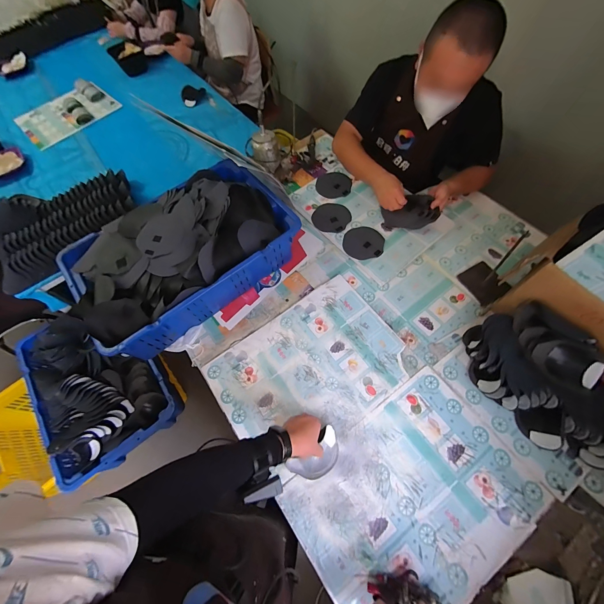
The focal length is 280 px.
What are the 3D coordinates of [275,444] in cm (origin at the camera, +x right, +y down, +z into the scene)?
(-4.9, 26.3, 51.6)

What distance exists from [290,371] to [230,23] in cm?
183.6

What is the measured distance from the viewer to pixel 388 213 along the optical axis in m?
1.04

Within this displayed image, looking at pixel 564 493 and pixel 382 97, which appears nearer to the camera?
pixel 564 493

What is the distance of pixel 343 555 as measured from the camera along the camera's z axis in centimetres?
63.8

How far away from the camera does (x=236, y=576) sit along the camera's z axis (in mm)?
404

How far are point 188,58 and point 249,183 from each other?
1232 mm

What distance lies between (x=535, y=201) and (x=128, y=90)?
7.769 ft

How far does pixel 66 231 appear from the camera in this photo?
3.360 feet

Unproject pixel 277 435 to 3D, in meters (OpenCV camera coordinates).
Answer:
(-0.046, 0.250, 0.524)

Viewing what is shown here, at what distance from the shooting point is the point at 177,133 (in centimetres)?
136.5

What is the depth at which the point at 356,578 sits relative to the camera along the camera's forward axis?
0.62 m

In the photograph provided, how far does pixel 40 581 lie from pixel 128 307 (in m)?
0.65

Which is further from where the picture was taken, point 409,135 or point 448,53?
point 409,135

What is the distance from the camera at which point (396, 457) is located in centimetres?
71.6

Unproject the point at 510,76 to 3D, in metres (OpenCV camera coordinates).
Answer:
(1.156, -1.251, 1.544)

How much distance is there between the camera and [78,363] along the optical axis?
3.646 feet

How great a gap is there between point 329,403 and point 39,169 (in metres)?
1.72

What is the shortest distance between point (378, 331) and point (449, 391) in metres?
0.25

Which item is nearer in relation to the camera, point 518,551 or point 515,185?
point 518,551

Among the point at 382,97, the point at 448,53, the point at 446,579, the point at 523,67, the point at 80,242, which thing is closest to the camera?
the point at 446,579

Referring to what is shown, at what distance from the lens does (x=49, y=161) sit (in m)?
1.35

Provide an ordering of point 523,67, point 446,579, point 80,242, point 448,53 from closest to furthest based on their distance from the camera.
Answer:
point 446,579 < point 448,53 < point 80,242 < point 523,67
